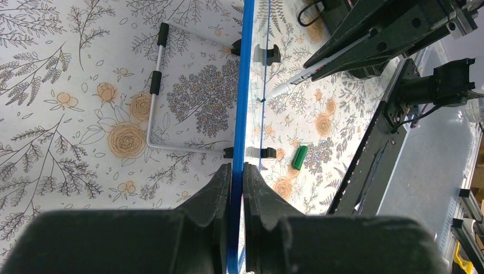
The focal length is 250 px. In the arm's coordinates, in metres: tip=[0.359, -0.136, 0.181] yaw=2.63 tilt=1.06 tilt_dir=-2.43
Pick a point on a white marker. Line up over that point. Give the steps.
White marker: at (305, 74)
Spot straight below the gripper: (167, 165)
Gap right in the picture ≈ 0.112 m
Gap up in the picture ≈ 0.097 m
Picture right, in the arm's axes = (cos(yaw), sin(yaw)) = (cos(2.63), sin(2.63)) = (-0.872, 0.490)
Picture up, in the arm's axes = (-sin(yaw), cos(yaw)) = (-0.490, -0.872)
Move = gap right · picture right + gap up · picture up = 0.112 · (-0.872, 0.490) + 0.097 · (-0.490, -0.872) = (-0.145, -0.030) m
Goal = tip + move = (0.359, -0.136) + (-0.145, -0.030) = (0.214, -0.166) m
Length of the move = √((-0.145)² + (-0.030)²) = 0.148 m
Lined up before the move (within 0.02 m)? 0.148 ≥ 0.02, so no
